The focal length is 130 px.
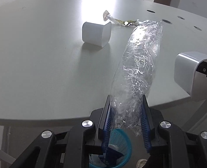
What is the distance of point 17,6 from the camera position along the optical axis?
0.619 meters

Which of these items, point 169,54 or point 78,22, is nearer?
point 169,54

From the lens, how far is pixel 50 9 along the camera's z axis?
575 millimetres

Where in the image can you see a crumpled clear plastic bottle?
(137, 64)

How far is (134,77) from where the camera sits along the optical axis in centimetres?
12.1

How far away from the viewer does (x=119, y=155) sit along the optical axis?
68.3 centimetres

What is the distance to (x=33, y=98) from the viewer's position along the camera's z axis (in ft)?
0.666

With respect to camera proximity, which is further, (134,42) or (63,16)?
(63,16)

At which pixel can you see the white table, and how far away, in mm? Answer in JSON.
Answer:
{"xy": [14, 64], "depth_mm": 253}

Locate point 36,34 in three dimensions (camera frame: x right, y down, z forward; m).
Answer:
(-0.212, -0.141, 0.359)

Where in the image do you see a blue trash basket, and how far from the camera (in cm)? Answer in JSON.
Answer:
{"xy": [121, 141], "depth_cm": 70.5}

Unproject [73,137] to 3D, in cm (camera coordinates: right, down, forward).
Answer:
(-1.8, 3.1, 7.3)

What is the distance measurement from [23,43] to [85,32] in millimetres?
182

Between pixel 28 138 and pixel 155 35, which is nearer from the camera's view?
pixel 155 35

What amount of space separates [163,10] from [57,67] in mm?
1023

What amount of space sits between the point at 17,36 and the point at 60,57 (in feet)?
0.657

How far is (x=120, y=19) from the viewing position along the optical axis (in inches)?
20.55

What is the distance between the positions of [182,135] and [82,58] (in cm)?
26.1

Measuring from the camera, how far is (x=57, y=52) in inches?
11.92

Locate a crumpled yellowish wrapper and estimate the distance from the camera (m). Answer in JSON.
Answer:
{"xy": [124, 22], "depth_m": 0.491}

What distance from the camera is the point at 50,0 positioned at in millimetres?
725
